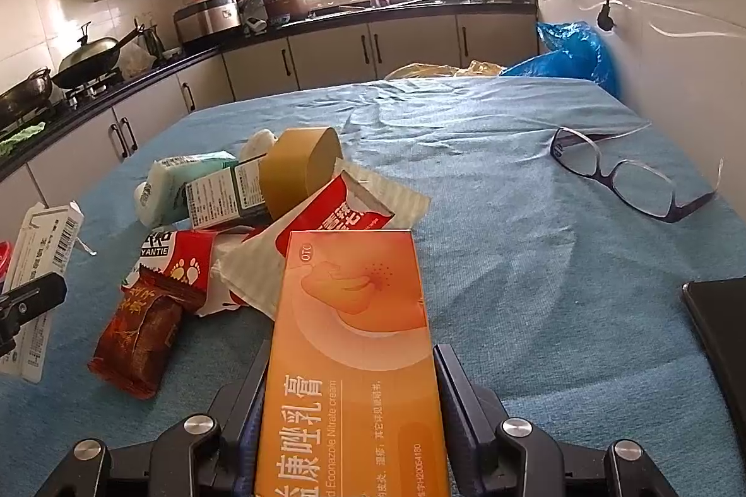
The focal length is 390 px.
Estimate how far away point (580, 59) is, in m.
0.68
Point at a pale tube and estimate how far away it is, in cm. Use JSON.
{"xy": [166, 191], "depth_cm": 23.9}
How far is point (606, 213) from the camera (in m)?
0.23
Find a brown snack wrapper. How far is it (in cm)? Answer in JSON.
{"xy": [141, 342], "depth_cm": 16.9}
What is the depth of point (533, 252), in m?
0.21
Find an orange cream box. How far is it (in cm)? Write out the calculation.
Position in the image: (355, 371)
Edge pixels: (266, 377), (436, 380)
Apparent size = √((436 − 266)² + (380 − 377)²) = 170 px
Real size ≈ 4.5 cm
Depth = focal length × real size ÷ apparent size = 390 × 4.5 ÷ 170 = 10.3 cm
